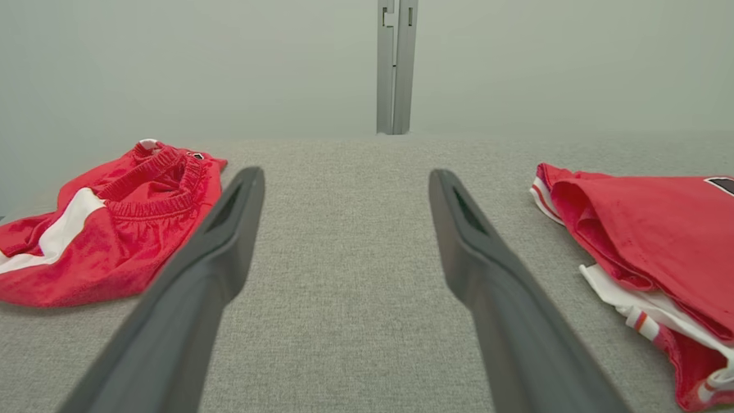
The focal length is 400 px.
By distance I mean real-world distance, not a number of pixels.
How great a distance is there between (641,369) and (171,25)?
84.4 cm

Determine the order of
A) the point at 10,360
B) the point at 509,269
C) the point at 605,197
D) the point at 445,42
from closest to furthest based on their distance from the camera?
the point at 509,269 < the point at 10,360 < the point at 605,197 < the point at 445,42

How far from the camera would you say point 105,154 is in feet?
2.76

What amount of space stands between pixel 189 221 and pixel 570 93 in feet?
2.80

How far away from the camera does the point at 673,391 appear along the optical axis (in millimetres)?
245

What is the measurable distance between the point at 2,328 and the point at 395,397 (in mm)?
274

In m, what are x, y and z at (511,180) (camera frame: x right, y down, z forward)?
(0.147, -0.028, 0.422)

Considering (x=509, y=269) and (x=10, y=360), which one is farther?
(x=10, y=360)

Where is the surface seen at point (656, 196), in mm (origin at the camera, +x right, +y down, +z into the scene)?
(232, -9, 335)

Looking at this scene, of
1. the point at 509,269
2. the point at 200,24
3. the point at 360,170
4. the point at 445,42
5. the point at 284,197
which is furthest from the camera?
the point at 445,42

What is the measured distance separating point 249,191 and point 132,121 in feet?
2.91

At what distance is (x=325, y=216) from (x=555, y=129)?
745 mm

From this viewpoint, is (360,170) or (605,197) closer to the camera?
(605,197)

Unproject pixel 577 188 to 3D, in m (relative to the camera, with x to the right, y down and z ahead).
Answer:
(0.165, -0.015, 0.326)

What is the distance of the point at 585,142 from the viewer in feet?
1.70

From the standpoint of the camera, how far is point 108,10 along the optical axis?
687 mm

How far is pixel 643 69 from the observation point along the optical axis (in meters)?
0.87

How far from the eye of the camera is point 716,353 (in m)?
0.23

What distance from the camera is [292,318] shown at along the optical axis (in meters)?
0.28

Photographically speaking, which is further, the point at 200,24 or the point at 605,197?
the point at 200,24

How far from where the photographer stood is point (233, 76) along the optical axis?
2.574 ft

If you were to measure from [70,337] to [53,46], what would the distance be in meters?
0.74

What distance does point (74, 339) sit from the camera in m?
0.26
